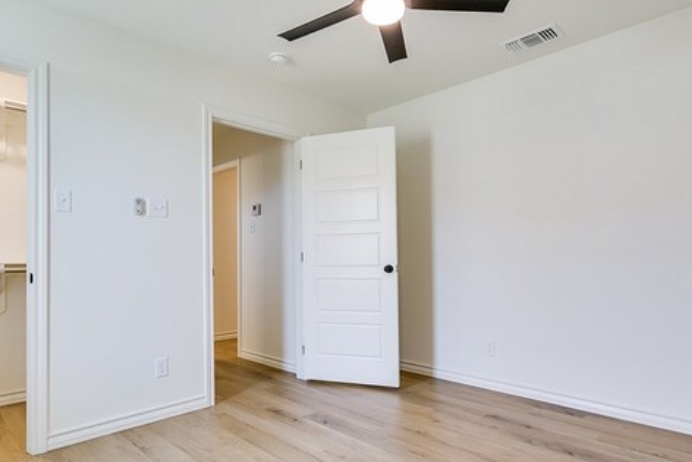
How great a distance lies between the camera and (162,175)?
2.81 meters

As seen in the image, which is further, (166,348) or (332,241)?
(332,241)

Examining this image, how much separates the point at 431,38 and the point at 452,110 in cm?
85

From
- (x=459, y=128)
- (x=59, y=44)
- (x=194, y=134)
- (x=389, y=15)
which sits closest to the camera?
(x=389, y=15)

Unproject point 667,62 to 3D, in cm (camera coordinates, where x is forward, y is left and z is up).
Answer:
(250, -188, 98)

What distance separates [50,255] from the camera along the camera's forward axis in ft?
7.70

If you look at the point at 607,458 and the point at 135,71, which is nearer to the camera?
the point at 607,458

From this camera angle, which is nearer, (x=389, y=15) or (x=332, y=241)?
(x=389, y=15)

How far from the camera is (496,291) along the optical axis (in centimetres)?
319

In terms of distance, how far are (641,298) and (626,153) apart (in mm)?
893

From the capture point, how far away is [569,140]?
9.47 ft

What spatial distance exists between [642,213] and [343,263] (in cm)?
205

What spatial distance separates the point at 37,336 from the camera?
229 cm

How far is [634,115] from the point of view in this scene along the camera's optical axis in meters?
2.61

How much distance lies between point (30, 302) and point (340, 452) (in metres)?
1.80

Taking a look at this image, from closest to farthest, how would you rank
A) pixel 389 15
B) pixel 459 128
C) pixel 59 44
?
pixel 389 15 < pixel 59 44 < pixel 459 128

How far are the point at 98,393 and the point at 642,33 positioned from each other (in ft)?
12.6

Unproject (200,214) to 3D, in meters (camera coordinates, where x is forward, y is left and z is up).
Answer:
(2.96, 0.98, 0.10)

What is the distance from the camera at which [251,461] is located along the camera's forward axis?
2.10 m

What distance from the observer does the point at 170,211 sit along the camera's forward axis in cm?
283

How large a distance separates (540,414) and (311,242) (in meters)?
2.07

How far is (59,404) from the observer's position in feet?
7.62

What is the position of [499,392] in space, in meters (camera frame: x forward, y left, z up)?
(3.10, -1.14, -1.20)
